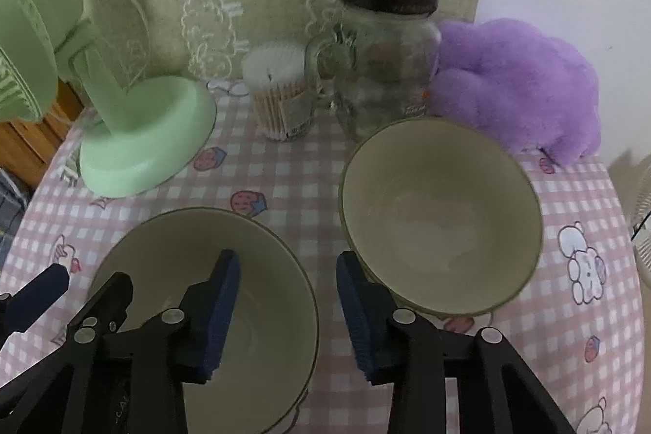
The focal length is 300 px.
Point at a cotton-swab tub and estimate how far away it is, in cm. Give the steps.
Location: (280, 93)
Edge pixels: (249, 96), (310, 85)
Apparent size = sqrt((310 - 249)^2 + (96 - 85)^2) = 62 px
Physical size ≈ 5.1 cm
Depth = focal length * physical size / apparent size = 300 * 5.1 / 62 = 24.7 cm
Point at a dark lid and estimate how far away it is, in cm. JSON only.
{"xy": [389, 1], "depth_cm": 15.0}
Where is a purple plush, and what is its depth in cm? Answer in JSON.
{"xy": [519, 84], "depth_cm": 19.5}
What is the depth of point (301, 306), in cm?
12.7
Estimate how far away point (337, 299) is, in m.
0.189
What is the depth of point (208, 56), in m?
0.326
